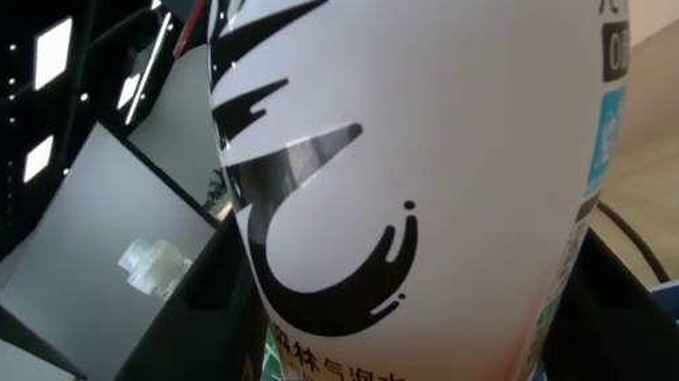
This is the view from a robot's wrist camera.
From the viewpoint of this photo, the surface at (x=352, y=308) is 6.9 cm away.
Along the camera's viewing axis, the surface at (x=60, y=305) is 75.8 cm out.
The estimated depth of the surface at (x=310, y=303) from the camera is 7.3 cm.
Looking through the camera, the surface at (x=322, y=137) is about 6.0 cm away.
Between the surface at (x=155, y=269) and the surface at (x=360, y=363), the greater distance from the camera belongs to the surface at (x=155, y=269).
